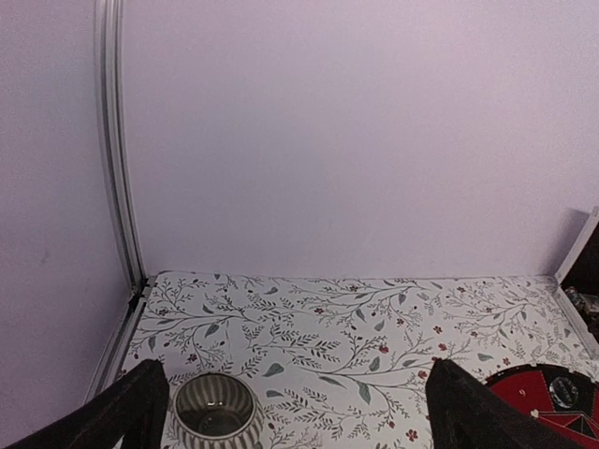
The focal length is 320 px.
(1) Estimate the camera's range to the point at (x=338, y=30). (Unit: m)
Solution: Approximately 0.387m
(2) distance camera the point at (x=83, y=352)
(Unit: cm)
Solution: Approximately 36.6cm
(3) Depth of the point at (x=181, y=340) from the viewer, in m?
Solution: Approximately 0.435m
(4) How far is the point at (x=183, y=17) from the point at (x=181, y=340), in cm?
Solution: Approximately 46.7cm
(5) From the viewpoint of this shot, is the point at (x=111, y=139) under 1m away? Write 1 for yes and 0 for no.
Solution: 1
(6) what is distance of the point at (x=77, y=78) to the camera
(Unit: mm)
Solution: Approximately 322mm
